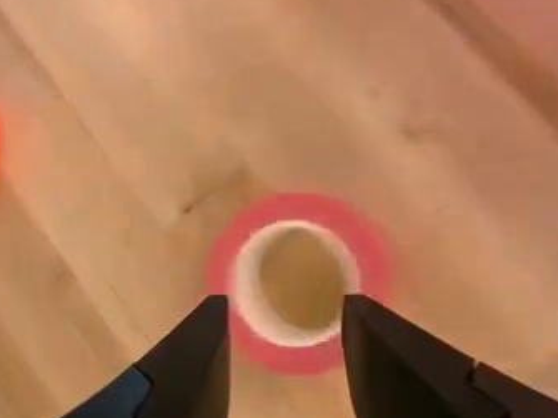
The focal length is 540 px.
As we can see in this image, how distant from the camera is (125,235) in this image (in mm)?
223

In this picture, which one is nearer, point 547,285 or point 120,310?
point 547,285

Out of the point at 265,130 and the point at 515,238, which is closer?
the point at 515,238

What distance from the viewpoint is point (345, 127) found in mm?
200

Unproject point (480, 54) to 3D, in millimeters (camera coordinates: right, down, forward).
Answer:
(68, -52, 189)

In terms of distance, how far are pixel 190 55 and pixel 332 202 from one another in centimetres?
8.3

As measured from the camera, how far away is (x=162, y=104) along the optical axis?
220 mm

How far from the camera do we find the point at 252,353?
18.1 centimetres

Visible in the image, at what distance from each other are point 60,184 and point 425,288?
0.157 m

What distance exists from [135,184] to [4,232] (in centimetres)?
7.1

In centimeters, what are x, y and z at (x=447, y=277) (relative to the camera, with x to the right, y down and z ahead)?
(5.7, 2.4, 18.8)

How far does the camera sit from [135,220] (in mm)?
222

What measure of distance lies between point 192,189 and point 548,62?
0.133m

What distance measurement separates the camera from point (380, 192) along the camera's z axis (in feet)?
0.642

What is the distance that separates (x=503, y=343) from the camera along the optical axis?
0.599 ft

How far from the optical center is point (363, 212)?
0.646ft

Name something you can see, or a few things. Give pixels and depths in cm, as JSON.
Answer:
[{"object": "red tape roll", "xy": [290, 283], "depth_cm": 20.1}]

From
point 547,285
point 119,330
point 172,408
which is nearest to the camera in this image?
point 172,408
